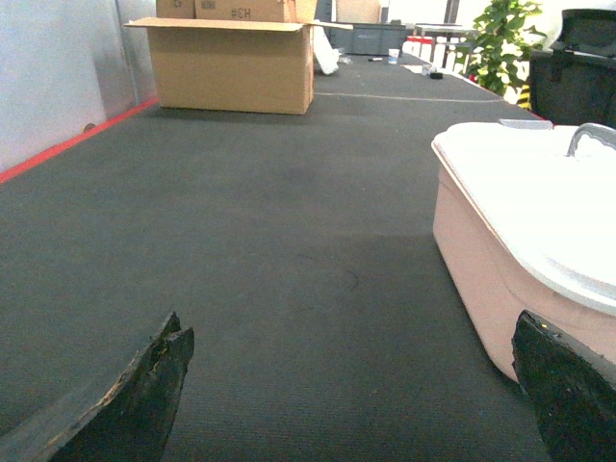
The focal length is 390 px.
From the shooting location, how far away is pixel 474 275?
38.3 centimetres

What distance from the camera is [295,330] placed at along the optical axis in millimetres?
395

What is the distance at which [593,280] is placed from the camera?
22.6 cm

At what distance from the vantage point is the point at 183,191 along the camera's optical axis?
26.89 inches

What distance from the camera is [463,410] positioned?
1.062 feet

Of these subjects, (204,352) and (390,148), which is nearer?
(204,352)

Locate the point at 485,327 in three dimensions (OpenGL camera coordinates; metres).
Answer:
(0.159, -0.083, -0.356)

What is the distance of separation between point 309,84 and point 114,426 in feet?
4.192

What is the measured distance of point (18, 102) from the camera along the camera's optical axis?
786mm

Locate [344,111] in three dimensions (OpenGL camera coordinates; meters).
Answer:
(0.097, 0.409, -1.238)

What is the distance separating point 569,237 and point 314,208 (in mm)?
413

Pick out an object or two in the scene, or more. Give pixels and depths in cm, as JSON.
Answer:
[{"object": "box", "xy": [477, 250], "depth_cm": 36.9}]

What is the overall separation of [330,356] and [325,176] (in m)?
0.452

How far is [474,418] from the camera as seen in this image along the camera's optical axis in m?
0.319

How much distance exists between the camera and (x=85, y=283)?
0.454 m

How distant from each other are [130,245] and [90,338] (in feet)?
0.561

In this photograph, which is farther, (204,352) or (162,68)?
(162,68)

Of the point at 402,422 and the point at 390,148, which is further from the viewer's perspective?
the point at 390,148
